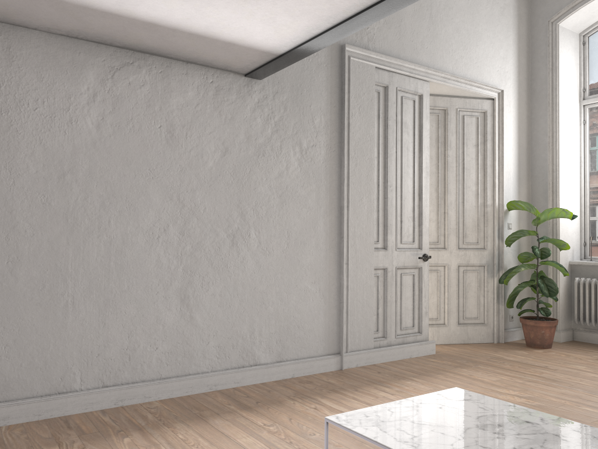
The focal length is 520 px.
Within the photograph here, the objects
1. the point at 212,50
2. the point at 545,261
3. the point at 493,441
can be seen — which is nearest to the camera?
the point at 493,441

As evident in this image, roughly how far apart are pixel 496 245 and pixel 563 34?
2666 millimetres

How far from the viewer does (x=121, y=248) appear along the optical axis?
11.7 feet

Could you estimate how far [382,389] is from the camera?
4.00 meters

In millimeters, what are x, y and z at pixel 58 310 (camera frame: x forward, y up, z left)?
(3345, -528, 1556)

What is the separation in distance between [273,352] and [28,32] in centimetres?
287

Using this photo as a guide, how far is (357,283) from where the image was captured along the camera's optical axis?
478cm

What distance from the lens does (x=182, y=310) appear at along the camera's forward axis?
3820mm

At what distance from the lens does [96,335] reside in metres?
3.47

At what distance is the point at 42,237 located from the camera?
10.8 ft

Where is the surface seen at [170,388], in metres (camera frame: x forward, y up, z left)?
(3.73, -1.15, 0.93)

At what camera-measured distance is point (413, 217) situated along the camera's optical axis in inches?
207

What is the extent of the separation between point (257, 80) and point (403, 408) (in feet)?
9.45

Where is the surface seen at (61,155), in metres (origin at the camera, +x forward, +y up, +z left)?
(3.37, 0.48, 1.55)

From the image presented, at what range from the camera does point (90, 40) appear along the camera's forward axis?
11.3ft

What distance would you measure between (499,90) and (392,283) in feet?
8.95

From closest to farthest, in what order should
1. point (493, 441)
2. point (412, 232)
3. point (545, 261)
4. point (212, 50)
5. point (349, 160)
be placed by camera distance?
point (493, 441) < point (212, 50) < point (349, 160) < point (412, 232) < point (545, 261)

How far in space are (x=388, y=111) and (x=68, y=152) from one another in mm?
2978

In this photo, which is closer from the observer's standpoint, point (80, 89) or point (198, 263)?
point (80, 89)

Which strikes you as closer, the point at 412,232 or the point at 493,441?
the point at 493,441

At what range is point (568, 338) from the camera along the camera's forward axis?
609 cm

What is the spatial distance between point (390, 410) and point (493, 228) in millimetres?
4192

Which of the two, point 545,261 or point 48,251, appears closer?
point 48,251
